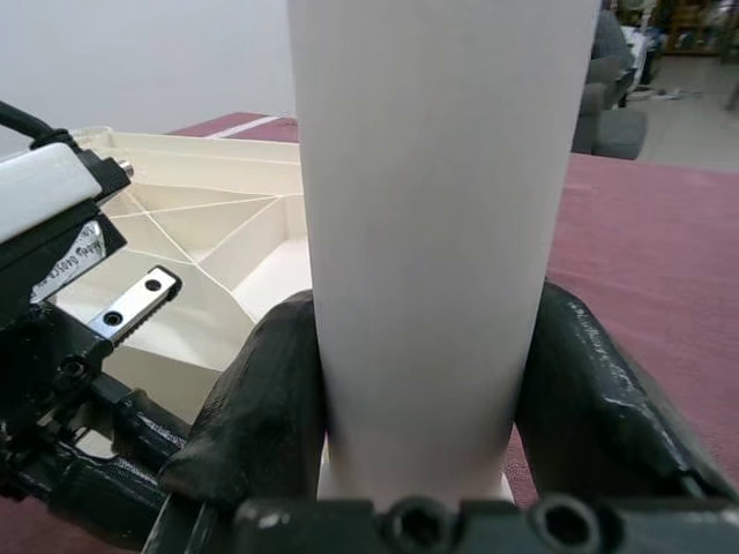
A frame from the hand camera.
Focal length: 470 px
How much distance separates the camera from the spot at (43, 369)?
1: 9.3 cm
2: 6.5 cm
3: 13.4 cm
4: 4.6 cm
3
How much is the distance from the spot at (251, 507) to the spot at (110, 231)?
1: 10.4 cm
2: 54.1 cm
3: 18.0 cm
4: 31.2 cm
1
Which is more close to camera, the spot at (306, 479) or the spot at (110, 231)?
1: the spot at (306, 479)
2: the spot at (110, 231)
1
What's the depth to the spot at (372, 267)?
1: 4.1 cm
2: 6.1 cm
2
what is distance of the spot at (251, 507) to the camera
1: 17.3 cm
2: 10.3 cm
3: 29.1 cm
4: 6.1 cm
4
